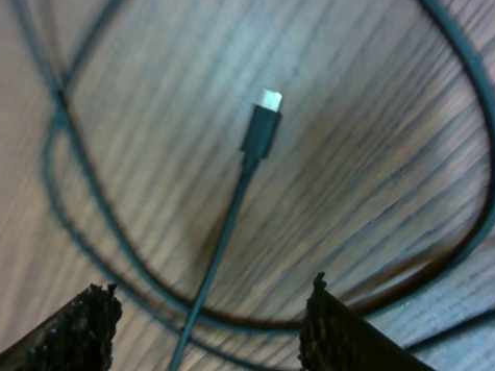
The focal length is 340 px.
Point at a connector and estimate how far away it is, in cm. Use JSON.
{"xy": [266, 116], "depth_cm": 13.9}
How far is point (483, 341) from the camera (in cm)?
14.2
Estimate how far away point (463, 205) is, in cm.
13.2
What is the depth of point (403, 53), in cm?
12.6
